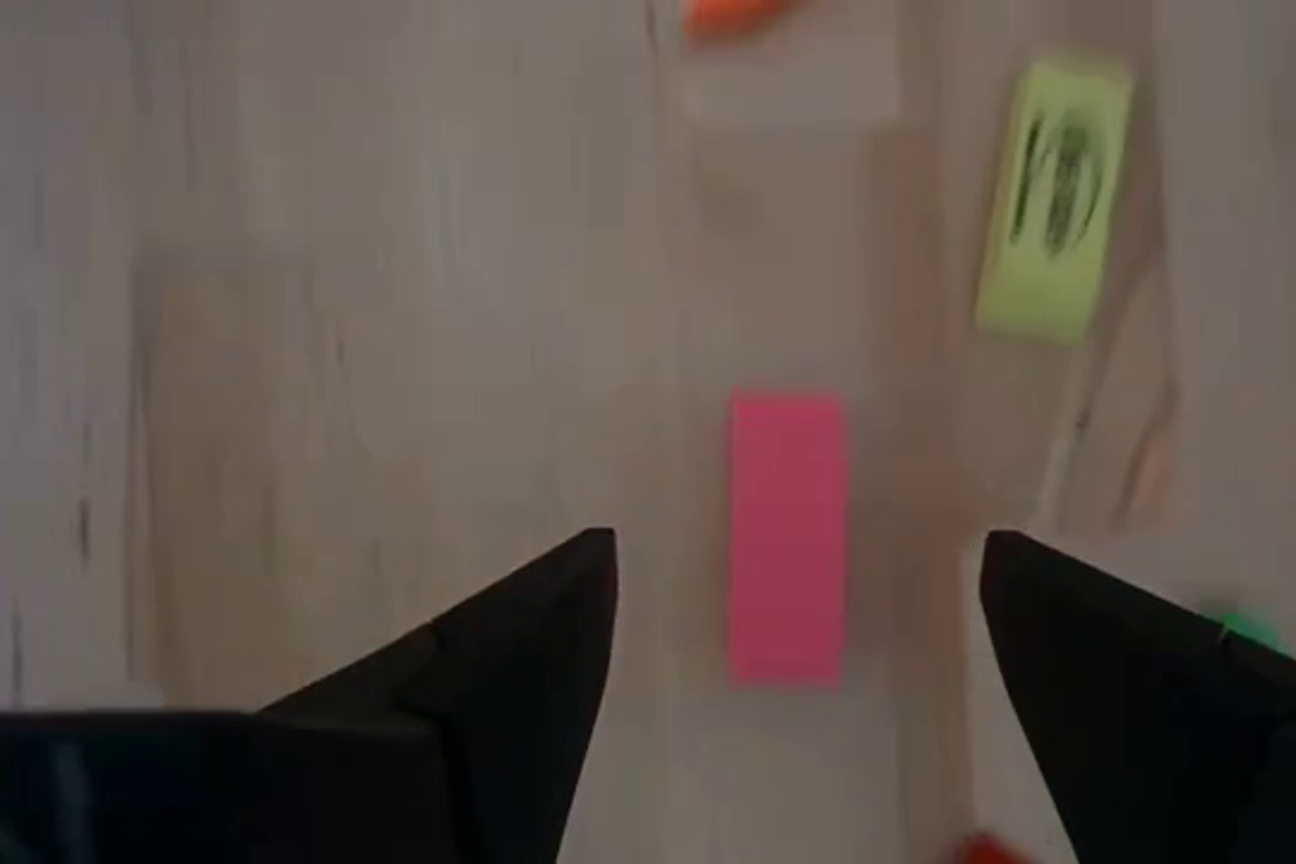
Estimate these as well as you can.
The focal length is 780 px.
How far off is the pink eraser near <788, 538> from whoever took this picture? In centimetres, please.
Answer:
Approx. 13.8 cm
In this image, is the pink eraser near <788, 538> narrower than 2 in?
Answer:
Yes
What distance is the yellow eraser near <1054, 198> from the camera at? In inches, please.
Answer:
Approx. 5.6 in
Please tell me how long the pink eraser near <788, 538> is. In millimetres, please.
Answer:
Approx. 52 mm
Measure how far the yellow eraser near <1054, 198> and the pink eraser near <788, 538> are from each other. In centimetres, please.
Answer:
Approx. 8.0 cm
